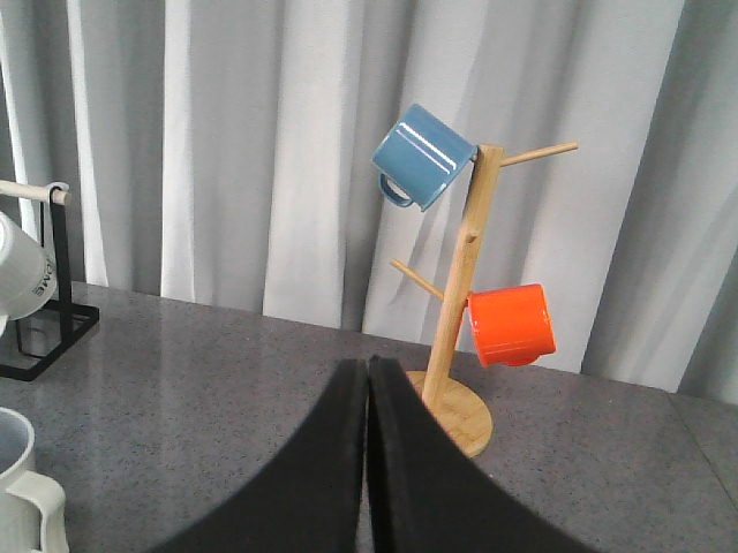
As for the spot at (729,65) and the spot at (128,305), the farther away is the spot at (128,305).
The depth of the spot at (296,141) exceeds that of the spot at (346,419) by 57 cm.
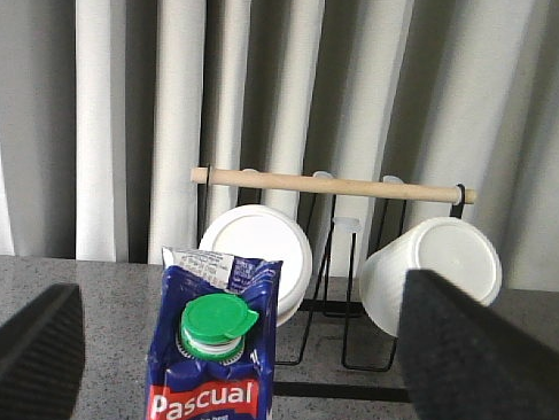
As for the spot at (147,90) and the spot at (249,351), the farther away is the spot at (147,90).
The depth of the spot at (304,342) exceeds that of the spot at (44,404) by 46 cm.
